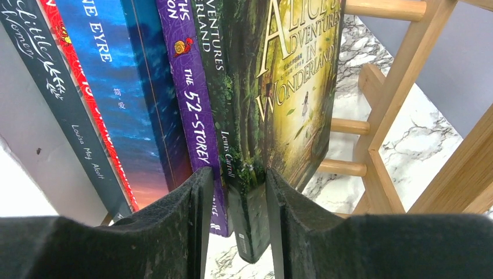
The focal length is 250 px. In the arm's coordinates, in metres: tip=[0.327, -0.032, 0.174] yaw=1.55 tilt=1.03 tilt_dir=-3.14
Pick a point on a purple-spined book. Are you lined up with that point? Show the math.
Purple-spined book: pixel (175, 11)
Where the gripper would land if it went straight down: (239, 173)
Error right in the picture ~ -0.018 m
Error up in the picture ~ 0.058 m
Picture right, in the arm's axes = (cos(yaw), sin(yaw)) = (cos(1.55), sin(1.55)) = (0.021, 1.000)
Picture up, in the arm's axes = (-sin(yaw), cos(yaw)) = (-1.000, 0.021)
Move = error right * picture right + error up * picture up = -0.018 * (0.021, 1.000) + 0.058 * (-1.000, 0.021) = (-0.058, -0.017) m
Target = tip + move = (0.327, -0.032) + (-0.058, -0.017) = (0.269, -0.049) m
Length of the move = sqrt((-0.058)**2 + (-0.017)**2) = 0.060 m
Lined up (within 0.02 m)? 0.060 >= 0.02, so no
